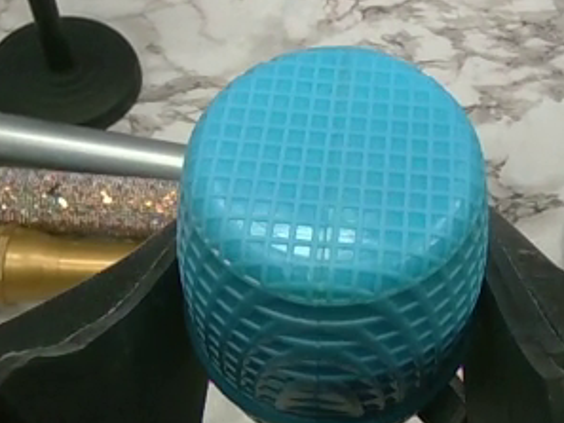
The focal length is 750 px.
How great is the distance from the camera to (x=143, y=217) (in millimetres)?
485

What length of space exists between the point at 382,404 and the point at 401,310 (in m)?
0.02

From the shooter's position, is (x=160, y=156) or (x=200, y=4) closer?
(x=160, y=156)

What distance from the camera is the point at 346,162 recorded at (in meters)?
0.10

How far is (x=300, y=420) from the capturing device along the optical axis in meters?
0.11

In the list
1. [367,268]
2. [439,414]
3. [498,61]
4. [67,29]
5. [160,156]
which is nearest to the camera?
[367,268]

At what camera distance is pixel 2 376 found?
0.07 m

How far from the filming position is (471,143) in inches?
4.07

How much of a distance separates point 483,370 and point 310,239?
0.03m

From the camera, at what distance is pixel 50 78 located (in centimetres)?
55.1

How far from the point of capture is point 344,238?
0.310ft

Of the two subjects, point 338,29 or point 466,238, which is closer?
point 466,238

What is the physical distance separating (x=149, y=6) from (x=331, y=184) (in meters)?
0.56

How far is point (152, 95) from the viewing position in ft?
1.88

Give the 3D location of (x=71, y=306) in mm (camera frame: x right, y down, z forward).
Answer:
(-26, 11, 97)

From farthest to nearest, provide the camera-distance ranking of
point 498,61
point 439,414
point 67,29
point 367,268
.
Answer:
point 498,61, point 67,29, point 439,414, point 367,268

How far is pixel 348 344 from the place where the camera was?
97 mm

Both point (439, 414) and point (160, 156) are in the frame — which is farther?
point (160, 156)

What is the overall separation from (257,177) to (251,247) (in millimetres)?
10

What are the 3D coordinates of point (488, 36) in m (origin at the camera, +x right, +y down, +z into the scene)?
(0.181, -0.153, 0.626)

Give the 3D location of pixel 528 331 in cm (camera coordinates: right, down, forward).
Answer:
(2.8, 1.4, 8.4)

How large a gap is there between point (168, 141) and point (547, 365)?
49.9 cm

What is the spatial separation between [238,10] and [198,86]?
0.09 meters
